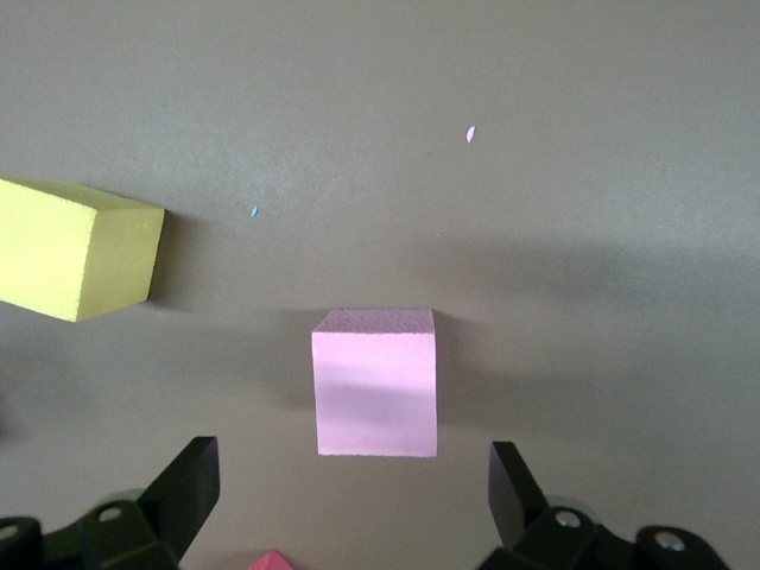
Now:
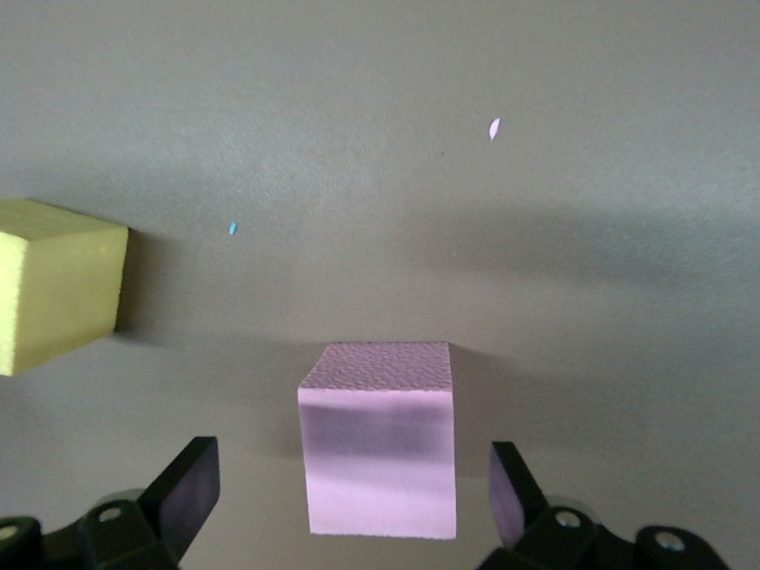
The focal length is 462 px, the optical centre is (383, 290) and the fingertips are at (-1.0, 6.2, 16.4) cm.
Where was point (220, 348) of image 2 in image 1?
[239, 313]
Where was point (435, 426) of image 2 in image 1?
[421, 363]
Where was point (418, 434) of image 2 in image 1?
[407, 370]
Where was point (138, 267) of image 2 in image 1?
[170, 244]
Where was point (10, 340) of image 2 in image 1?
[77, 291]
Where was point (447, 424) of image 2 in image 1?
[430, 363]
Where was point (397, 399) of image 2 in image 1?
[391, 340]
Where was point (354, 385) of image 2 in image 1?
[357, 330]
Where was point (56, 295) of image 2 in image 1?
[110, 259]
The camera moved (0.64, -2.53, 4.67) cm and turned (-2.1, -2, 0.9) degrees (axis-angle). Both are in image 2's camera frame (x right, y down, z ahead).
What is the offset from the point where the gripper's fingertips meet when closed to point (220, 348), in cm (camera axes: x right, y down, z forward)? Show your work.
In image 1: (239, 313)
Lens distortion: small
Corrected for the turn = (239, 313) rotated by (2.1, 2, -0.9) degrees = (257, 298)
Parallax in y = 298 - 348 = -50 px
Pixels from centre = 298 - 290 = 8 px
Depth = (focal length · move down - pixels from centre · move ahead) / parallax = (462 · (-2.53) - 8 · 4.67) / (-50) = (-1168.86 - 37.36) / (-50) = -1206.22 / (-50) = 24.1 cm
Right of the camera = (x - centre x) · depth / focal length = (220 - 383) · 24.1 / 462 = -8.5 cm
Down from the camera = (y - centre y) · depth / focal length = (348 - 290) · 24.1 / 462 = 3.0 cm
Offset = (right, down, depth) - fingertips = (-8.5, 3.0, 24.1) - (-1.0, 6.2, 16.4) = (-7.5, -3.2, 7.7) cm
Between the fingers? no
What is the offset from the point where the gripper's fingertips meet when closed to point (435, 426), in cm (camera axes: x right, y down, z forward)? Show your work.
In image 1: (421, 363)
Lens distortion: small
Corrected for the turn = (421, 363) rotated by (2.1, 2, -0.9) degrees = (438, 345)
Parallax in y = 345 - 426 = -81 px
Pixels from centre = 345 - 290 = 55 px
Depth = (focal length · move down - pixels from centre · move ahead) / parallax = (462 · (-2.53) - 55 · 4.67) / (-81) = (-1168.86 - 256.85) / (-81) = -1425.71 / (-81) = 17.6 cm
Right of the camera = (x - centre x) · depth / focal length = (435 - 383) · 17.6 / 462 = 2.0 cm
Down from the camera = (y - centre y) · depth / focal length = (426 - 290) · 17.6 / 462 = 5.2 cm
Offset = (right, down, depth) - fingertips = (2.0, 5.2, 17.6) - (-1.0, 6.2, 16.4) = (3.0, -1.0, 1.2) cm
Between the fingers? maybe
